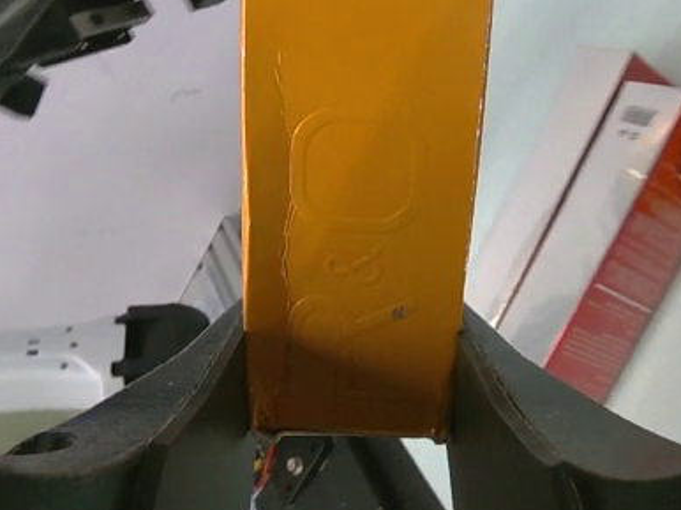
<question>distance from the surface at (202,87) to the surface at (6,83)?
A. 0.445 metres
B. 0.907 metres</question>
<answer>A</answer>
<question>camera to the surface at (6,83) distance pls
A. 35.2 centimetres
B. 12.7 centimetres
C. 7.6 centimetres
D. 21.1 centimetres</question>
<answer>A</answer>
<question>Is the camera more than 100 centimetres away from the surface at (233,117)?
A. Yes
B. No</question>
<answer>B</answer>
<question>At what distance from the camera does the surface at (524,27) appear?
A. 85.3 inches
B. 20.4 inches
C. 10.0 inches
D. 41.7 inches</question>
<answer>B</answer>
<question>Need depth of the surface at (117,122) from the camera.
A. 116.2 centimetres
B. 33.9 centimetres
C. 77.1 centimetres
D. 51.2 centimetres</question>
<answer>C</answer>
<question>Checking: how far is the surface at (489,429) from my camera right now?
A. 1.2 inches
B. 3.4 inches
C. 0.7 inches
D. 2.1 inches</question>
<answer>B</answer>
